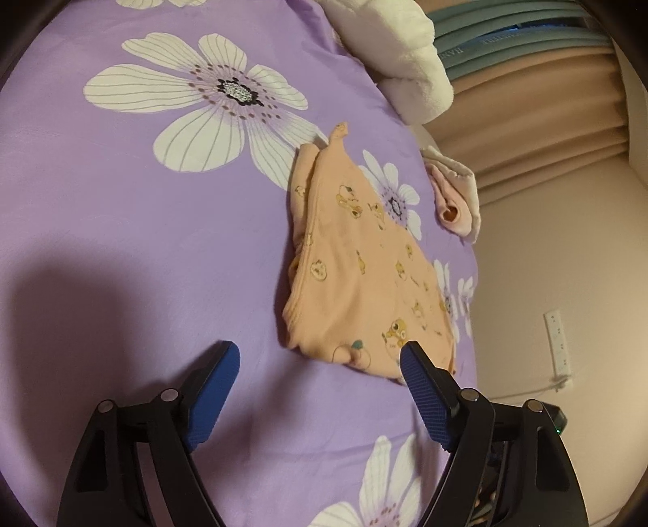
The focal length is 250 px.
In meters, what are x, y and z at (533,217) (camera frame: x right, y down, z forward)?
(1.336, -0.389, 1.136)

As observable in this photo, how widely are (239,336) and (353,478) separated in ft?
0.47

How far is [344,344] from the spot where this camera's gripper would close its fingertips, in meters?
0.04

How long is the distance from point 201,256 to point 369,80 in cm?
50.5

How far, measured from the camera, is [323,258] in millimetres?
164

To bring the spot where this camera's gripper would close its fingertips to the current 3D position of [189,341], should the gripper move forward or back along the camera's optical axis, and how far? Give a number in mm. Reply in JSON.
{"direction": "back", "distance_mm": 32}

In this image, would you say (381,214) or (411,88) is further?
(411,88)

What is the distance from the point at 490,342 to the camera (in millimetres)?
1049

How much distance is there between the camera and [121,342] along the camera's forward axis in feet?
0.24

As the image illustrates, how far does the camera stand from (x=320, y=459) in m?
0.13

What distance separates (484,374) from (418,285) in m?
1.02

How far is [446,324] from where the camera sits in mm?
395

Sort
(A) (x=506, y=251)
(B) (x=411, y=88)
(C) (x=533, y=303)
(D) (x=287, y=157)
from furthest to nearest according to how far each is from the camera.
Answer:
(A) (x=506, y=251) → (C) (x=533, y=303) → (B) (x=411, y=88) → (D) (x=287, y=157)

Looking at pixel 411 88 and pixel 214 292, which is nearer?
pixel 214 292

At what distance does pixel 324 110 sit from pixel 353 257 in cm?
26.5

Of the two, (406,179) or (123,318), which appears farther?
(406,179)

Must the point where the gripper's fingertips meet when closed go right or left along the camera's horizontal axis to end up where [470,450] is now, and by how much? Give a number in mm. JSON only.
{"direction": "right", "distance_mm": 37}

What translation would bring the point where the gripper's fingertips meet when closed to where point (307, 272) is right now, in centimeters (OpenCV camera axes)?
(-0.9, -3.8, 2.0)

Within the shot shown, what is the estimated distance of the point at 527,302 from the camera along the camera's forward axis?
3.255 ft

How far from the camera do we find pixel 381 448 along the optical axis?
18.5 cm

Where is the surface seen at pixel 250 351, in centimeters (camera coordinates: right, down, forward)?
(-3.8, 3.8, 12.2)

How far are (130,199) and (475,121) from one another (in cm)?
153.8

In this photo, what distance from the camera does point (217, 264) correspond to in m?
0.12

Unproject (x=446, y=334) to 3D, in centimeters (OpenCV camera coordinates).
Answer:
(20.5, 9.3, 37.5)

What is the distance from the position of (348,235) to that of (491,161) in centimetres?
156.1

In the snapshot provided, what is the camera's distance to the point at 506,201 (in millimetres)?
1327

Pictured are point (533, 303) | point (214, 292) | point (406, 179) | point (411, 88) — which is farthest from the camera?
point (533, 303)
